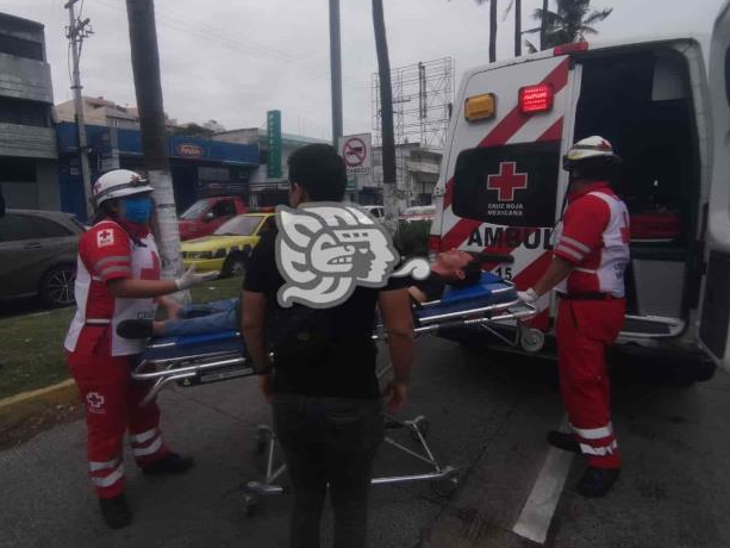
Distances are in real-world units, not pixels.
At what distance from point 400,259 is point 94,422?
5.72 feet

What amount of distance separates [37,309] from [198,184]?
55.3 feet

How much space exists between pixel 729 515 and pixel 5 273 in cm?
726

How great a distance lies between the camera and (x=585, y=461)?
2905 mm

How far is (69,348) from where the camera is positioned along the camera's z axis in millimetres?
2287

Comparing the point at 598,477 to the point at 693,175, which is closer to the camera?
the point at 598,477

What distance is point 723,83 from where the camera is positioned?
2.85 m

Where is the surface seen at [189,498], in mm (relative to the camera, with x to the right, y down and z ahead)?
(-915, 1167, 2557)

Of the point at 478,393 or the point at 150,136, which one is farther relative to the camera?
the point at 150,136

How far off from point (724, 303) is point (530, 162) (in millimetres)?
1421

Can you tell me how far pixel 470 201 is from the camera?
3727 millimetres

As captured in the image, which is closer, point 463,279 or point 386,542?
point 386,542

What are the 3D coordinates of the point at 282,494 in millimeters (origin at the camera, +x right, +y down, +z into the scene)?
(-430, 1147, 2567)

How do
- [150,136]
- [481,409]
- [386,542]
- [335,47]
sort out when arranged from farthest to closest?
1. [335,47]
2. [150,136]
3. [481,409]
4. [386,542]

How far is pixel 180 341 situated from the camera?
7.39 ft

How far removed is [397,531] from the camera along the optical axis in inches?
90.5

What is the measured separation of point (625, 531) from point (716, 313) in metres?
1.30

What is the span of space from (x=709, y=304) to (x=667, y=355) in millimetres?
380

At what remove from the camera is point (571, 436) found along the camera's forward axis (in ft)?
9.77

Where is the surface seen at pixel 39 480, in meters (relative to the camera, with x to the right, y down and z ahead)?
(-1.79, 1.14, 2.68)

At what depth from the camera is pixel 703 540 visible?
88.3 inches

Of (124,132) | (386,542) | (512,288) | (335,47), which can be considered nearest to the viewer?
(386,542)

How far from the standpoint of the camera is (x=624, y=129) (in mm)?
4470
